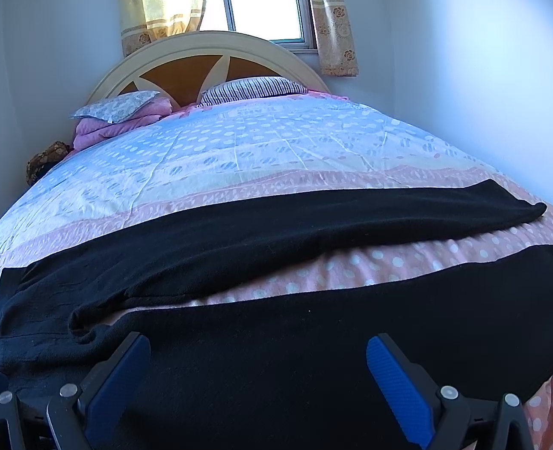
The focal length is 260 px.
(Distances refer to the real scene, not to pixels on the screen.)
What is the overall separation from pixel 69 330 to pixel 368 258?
0.269 m

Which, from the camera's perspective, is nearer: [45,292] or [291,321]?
[291,321]

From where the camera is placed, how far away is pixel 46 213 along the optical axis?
44.1 cm

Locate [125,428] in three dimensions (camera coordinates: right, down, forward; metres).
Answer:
(-0.092, 0.123, 0.105)

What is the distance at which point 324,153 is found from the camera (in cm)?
49.9

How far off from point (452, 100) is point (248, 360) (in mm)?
1874

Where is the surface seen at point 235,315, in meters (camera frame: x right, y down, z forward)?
(-0.027, 0.061, 0.168)

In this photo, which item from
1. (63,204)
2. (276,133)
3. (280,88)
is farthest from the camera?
(280,88)

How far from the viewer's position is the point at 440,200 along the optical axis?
0.947 ft

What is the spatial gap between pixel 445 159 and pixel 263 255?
484mm

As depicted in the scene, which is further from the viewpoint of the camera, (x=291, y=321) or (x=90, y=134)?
(x=90, y=134)

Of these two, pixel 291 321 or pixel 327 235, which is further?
pixel 327 235

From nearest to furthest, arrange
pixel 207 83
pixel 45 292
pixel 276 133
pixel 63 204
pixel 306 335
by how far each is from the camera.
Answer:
pixel 306 335
pixel 45 292
pixel 63 204
pixel 276 133
pixel 207 83

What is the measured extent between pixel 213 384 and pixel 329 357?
0.238ft

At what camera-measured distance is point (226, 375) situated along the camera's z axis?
0.451 feet

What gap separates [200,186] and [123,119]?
3.467 ft

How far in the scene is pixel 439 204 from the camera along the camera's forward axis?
0.913ft

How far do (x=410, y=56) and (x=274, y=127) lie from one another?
5.460ft

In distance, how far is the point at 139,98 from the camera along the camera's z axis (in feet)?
3.796

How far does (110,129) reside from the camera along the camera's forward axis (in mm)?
1112

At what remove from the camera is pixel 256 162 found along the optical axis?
1.579 feet

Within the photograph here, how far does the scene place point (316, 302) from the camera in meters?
0.172

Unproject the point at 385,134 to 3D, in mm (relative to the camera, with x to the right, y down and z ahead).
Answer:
(280, -236, 605)
